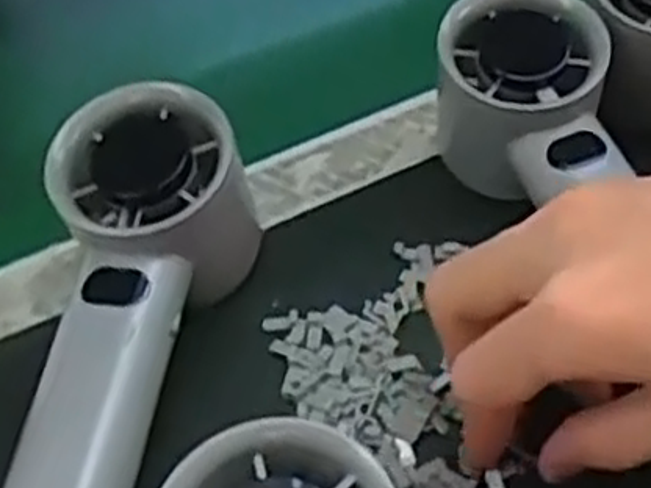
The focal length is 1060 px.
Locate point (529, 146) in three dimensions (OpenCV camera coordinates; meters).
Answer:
(0.066, -0.032, 0.339)

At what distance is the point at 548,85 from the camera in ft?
1.11

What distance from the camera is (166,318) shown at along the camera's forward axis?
321 mm

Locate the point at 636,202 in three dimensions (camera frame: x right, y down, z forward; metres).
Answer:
(0.073, -0.010, 0.245)

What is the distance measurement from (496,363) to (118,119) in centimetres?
15.7

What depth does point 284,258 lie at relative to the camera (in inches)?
14.68

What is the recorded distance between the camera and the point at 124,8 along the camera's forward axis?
2.541ft

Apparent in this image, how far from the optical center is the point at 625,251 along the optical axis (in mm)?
237

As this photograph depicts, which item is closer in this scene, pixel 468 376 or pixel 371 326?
pixel 468 376

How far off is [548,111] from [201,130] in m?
0.11

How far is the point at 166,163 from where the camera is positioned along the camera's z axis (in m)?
0.34

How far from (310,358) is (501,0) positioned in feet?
0.45

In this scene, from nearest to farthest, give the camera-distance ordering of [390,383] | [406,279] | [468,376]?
[468,376] < [390,383] < [406,279]

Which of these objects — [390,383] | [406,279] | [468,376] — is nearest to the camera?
[468,376]

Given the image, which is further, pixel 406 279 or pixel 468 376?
pixel 406 279

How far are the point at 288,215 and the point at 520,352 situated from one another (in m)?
0.16

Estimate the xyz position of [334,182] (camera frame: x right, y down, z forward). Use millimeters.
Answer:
(3, -23, 398)

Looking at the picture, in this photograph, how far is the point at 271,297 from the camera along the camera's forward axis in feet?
1.19

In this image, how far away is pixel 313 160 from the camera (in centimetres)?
40.9

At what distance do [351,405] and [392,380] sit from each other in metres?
0.01

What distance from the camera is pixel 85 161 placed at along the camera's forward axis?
33.2 cm
